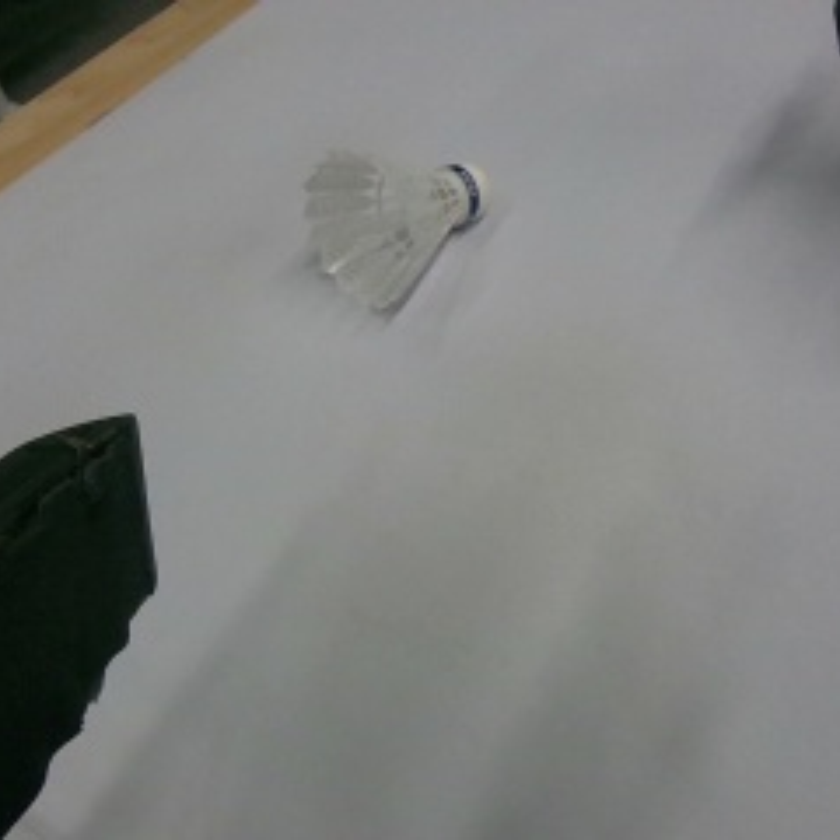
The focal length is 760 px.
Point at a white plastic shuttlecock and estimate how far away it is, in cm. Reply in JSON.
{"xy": [386, 215], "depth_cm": 31.6}
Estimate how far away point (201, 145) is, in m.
0.40
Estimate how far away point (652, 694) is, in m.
0.22
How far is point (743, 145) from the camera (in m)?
0.37
